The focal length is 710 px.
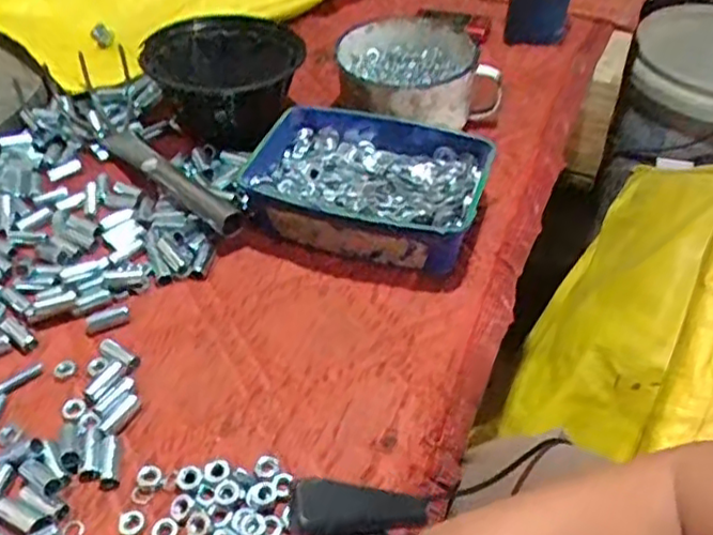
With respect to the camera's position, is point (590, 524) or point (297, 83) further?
point (297, 83)

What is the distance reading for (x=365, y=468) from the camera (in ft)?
1.58

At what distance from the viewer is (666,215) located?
1.00m

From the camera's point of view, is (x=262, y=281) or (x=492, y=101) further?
(x=492, y=101)

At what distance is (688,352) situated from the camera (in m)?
0.77

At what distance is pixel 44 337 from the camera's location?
1.828ft

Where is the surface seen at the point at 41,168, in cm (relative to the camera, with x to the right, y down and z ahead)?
(-31.3, -9.8, 69.6)

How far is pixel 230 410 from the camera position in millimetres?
516

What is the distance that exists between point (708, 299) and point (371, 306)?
1.289ft

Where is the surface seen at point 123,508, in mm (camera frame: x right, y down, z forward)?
(-152, 157, 460)

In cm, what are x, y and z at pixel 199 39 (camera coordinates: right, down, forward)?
(-16.5, -23.9, 73.6)

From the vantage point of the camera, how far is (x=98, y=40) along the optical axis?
884mm

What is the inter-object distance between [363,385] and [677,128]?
889 mm

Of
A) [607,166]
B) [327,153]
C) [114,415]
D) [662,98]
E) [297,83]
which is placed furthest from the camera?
[607,166]

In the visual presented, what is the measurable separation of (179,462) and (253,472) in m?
0.06

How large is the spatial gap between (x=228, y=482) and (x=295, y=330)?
5.58 inches

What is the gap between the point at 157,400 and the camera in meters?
0.52

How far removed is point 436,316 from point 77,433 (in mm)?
282

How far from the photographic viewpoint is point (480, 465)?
1.659ft

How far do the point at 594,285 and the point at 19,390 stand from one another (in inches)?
31.23

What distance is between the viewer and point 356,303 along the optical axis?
1.920ft

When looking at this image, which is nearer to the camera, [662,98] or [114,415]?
[114,415]

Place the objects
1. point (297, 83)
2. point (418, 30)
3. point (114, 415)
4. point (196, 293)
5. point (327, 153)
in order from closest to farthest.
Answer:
point (114, 415), point (196, 293), point (327, 153), point (418, 30), point (297, 83)
